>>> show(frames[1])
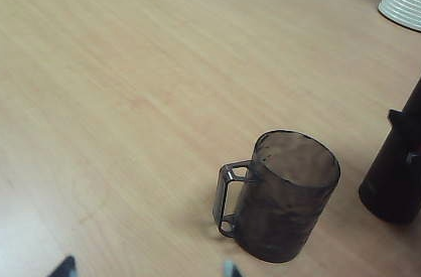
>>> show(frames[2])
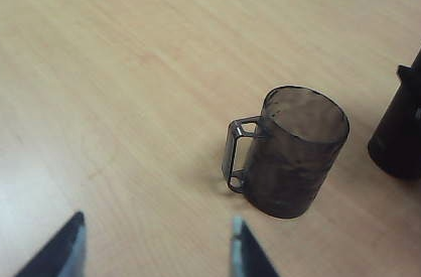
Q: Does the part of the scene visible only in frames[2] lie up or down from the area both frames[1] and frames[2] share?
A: down
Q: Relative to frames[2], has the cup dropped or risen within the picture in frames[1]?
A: dropped
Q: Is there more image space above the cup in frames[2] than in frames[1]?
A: no
